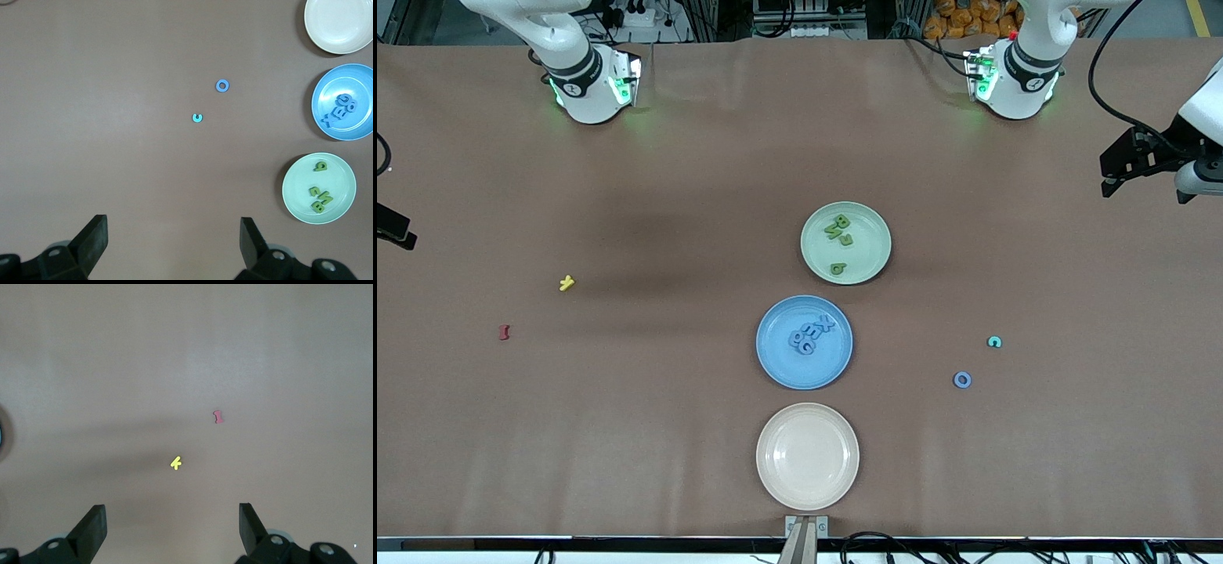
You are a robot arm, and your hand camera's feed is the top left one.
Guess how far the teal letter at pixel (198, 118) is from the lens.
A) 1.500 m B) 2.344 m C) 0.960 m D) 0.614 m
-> D) 0.614 m
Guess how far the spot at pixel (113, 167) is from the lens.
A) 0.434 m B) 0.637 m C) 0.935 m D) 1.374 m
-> B) 0.637 m
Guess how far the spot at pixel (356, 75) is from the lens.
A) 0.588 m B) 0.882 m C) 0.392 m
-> A) 0.588 m
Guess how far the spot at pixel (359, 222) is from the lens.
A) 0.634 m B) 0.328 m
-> A) 0.634 m
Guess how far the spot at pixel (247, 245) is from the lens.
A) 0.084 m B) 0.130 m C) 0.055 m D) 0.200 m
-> B) 0.130 m
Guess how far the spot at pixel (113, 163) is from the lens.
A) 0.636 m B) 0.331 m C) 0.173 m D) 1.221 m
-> A) 0.636 m
